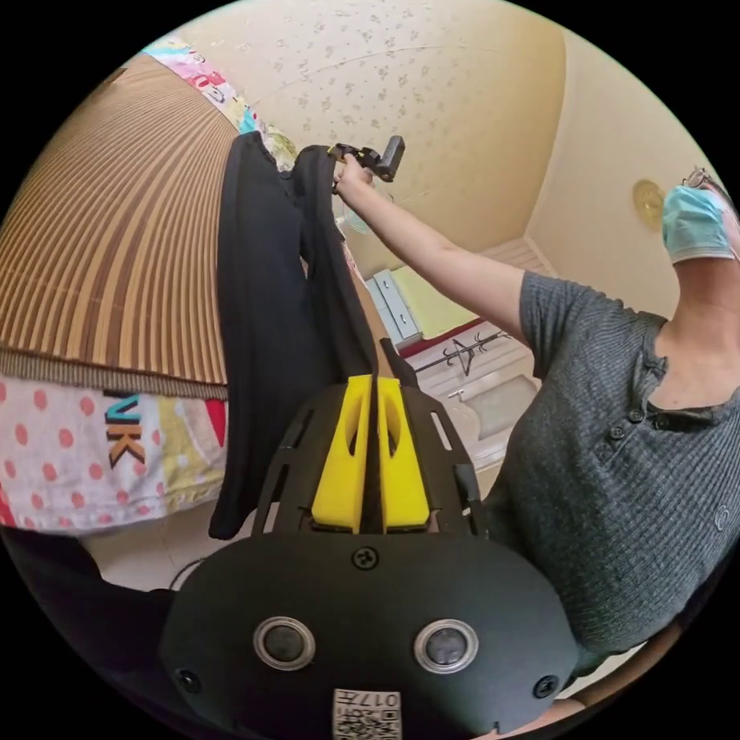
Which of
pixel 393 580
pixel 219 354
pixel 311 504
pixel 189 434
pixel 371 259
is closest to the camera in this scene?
pixel 393 580

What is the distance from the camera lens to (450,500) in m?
0.06

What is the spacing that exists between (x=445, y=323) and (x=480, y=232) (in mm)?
1402

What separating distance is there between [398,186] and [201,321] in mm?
2178

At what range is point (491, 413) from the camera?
2634 mm

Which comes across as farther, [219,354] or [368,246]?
[368,246]

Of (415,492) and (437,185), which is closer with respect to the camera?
(415,492)

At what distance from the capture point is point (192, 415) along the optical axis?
0.13m

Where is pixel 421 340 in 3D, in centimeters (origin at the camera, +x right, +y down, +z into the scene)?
(61.7, -35.3, 265.7)

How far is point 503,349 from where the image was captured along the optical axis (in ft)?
8.62

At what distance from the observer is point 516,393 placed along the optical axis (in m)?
2.56

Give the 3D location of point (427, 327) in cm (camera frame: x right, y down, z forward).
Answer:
(66.6, -50.4, 256.8)

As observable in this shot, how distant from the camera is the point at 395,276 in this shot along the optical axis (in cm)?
269.6

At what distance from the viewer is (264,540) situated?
0.04 meters

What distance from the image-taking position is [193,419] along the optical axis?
0.13m

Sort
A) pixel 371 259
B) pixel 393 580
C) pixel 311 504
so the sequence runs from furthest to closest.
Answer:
pixel 371 259 > pixel 311 504 > pixel 393 580

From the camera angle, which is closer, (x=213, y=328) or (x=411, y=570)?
(x=411, y=570)

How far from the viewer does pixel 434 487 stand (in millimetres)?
66

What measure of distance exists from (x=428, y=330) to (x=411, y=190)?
59.54 inches

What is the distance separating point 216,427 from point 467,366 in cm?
290.5

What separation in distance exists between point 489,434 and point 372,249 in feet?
8.71

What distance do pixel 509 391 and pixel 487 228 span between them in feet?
7.13

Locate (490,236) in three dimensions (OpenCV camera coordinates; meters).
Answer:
(1.661, -1.890, 2.577)
